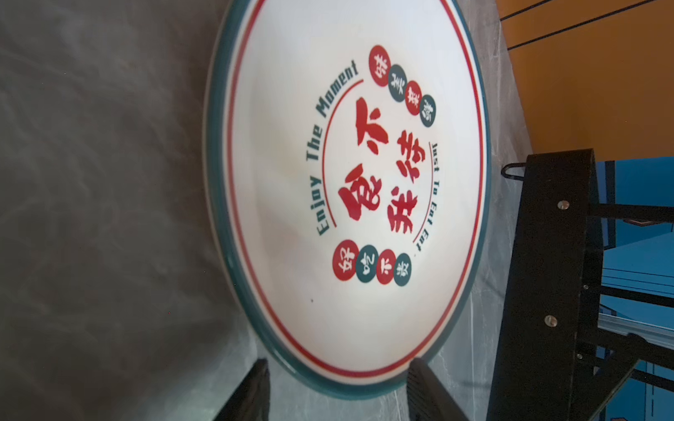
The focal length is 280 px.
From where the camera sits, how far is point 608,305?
69.2cm

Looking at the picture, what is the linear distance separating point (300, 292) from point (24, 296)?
7.5 centimetres

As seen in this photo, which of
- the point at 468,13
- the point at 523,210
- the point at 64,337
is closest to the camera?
the point at 64,337

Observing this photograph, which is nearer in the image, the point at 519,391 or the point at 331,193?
the point at 331,193

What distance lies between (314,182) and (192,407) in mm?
88

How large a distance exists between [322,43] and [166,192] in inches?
3.21

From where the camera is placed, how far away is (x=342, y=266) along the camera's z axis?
134mm

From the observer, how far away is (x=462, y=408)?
0.249m

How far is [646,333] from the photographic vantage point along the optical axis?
26.42 inches

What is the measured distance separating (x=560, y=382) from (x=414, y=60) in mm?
234

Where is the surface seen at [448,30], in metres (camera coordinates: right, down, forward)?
(0.068, -0.102, 0.170)

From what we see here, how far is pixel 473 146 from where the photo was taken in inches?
7.93

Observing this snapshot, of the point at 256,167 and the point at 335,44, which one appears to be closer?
the point at 256,167

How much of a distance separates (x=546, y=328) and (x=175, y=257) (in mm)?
261

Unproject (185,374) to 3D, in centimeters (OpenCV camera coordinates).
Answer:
(-5.1, 5.2, 9.4)

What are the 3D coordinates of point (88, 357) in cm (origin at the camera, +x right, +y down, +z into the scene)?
(-6.9, 3.8, 7.8)

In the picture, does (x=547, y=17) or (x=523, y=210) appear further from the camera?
(x=547, y=17)

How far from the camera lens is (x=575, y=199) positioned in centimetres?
23.6

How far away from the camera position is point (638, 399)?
0.641 metres

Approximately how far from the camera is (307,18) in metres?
0.109

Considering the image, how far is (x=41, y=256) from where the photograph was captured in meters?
0.071

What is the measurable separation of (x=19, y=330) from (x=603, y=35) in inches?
18.05

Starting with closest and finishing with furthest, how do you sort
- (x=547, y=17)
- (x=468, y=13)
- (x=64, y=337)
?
1. (x=64, y=337)
2. (x=468, y=13)
3. (x=547, y=17)
